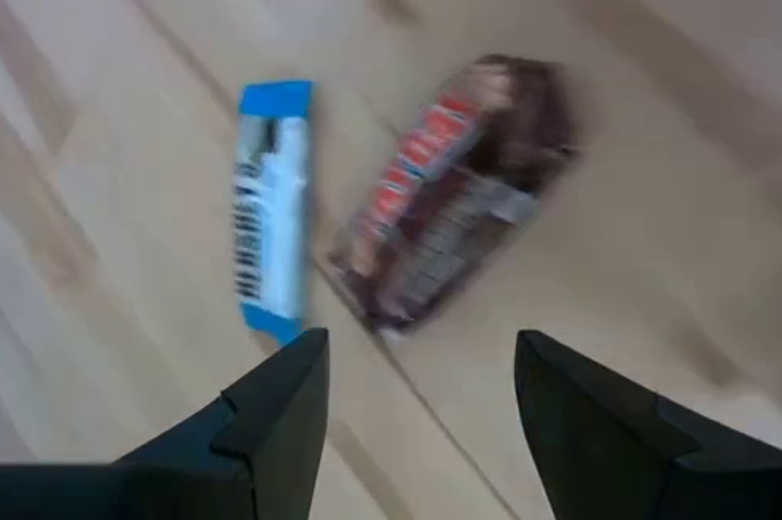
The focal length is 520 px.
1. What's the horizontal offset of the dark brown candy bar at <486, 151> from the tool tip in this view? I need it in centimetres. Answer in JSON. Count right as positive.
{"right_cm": 1.7}
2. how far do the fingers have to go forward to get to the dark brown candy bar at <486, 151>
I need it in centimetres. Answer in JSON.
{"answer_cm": 5.0}
